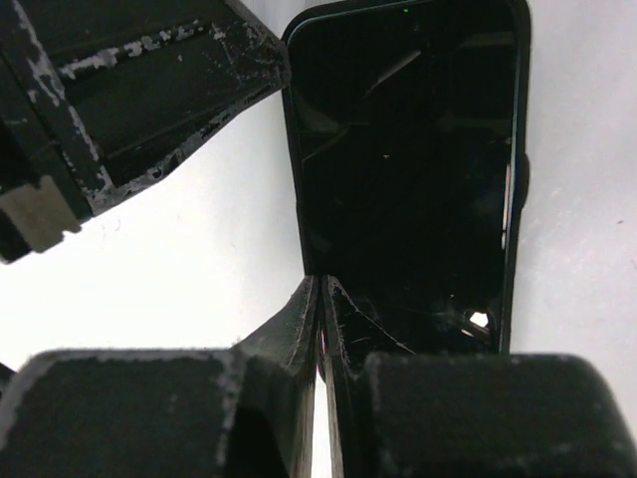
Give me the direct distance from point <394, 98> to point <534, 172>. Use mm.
55
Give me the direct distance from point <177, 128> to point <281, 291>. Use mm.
98
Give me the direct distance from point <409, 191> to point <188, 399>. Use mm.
121
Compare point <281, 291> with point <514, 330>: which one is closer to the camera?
point <514, 330>
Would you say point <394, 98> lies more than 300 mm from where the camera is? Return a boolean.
False
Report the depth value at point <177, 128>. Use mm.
102
